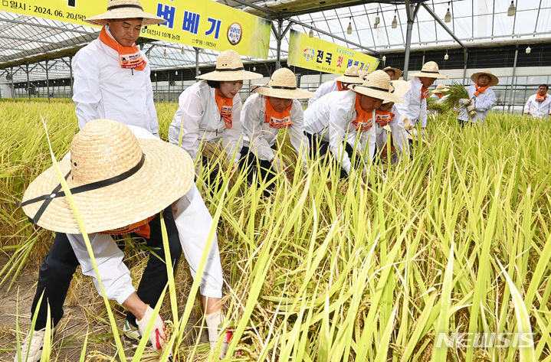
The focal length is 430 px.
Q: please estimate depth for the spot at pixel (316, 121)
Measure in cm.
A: 290.9
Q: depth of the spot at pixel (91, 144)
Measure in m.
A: 0.974
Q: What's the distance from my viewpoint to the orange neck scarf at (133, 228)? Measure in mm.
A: 1233
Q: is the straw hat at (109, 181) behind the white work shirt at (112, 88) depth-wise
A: no
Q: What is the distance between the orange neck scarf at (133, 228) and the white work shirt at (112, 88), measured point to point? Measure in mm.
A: 1089
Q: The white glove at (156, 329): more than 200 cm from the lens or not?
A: no
